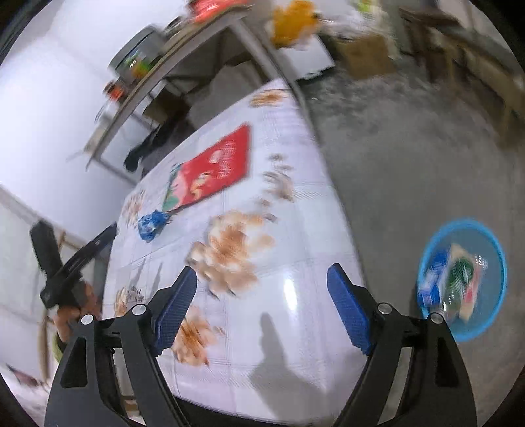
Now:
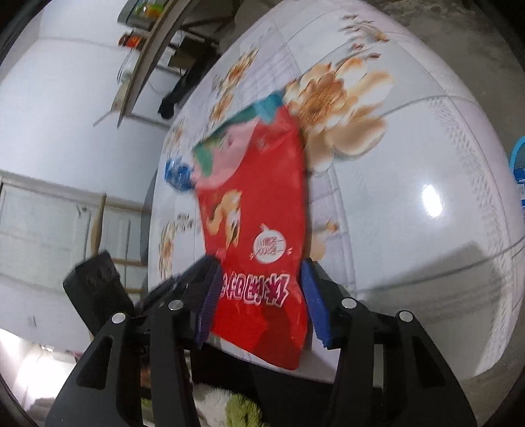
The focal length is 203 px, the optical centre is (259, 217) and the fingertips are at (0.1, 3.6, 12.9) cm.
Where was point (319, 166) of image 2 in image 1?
[219, 294]
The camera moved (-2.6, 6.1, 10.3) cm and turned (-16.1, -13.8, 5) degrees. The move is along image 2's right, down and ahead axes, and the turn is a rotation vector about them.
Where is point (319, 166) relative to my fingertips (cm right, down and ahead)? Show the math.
Match in image 1: (219, 294)
Lens distortion: too large to triangulate
Depth by eye ≈ 13.2 cm
Right of the camera ≈ 4.1 cm
Down from the camera ≈ -3.5 cm
From the fingertips = (right, down, depth) - fingertips = (4.1, -3.5, 13.2) - (0.1, 3.6, 12.9) = (4.0, -7.1, 0.3) cm
Would closing now pinch that exact spot? no
